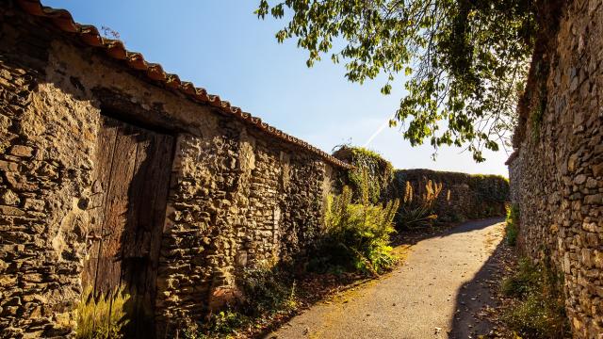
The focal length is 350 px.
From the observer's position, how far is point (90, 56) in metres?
3.52

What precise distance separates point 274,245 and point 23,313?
4.14m

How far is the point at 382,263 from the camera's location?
26.3ft

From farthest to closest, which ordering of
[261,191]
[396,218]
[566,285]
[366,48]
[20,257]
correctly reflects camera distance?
[396,218], [261,191], [366,48], [566,285], [20,257]

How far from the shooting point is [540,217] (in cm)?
546

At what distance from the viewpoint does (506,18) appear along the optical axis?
4.64 m

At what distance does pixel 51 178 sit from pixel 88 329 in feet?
5.01

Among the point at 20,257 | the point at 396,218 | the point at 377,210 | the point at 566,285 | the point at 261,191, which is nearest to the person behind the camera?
the point at 20,257

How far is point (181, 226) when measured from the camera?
4.55 m

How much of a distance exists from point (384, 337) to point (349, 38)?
433 centimetres

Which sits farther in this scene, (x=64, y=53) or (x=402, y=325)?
(x=402, y=325)

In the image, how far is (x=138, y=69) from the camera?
384 cm

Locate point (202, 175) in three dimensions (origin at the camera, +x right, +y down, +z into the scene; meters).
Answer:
(-1.40, 0.09, 4.90)

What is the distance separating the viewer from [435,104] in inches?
217

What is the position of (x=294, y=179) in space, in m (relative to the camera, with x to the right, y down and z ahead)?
(-0.15, 0.21, 7.44)

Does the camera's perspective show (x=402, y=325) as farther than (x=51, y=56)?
Yes

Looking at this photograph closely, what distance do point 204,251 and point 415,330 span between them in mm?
3107

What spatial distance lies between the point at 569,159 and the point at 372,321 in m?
3.33

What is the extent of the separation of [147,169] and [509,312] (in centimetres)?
521

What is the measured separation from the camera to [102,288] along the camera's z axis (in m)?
3.79

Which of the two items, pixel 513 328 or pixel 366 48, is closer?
pixel 513 328

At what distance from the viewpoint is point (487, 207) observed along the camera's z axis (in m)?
16.5

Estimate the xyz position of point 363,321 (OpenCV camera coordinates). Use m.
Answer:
(0.91, 2.25, 5.12)
